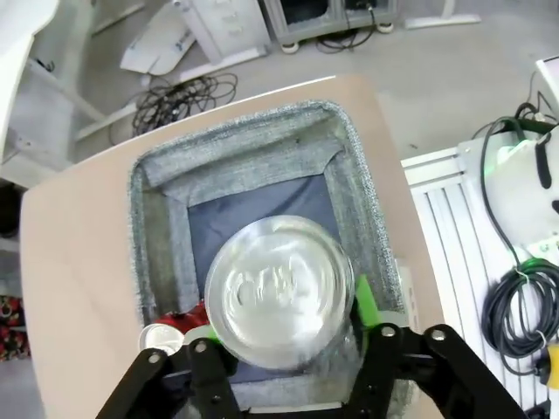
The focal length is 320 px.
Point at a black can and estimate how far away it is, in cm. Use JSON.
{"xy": [279, 292], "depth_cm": 10.3}
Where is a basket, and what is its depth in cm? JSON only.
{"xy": [149, 219], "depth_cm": 30.5}
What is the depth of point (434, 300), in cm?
29.2
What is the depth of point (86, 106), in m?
1.34
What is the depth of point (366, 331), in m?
0.11
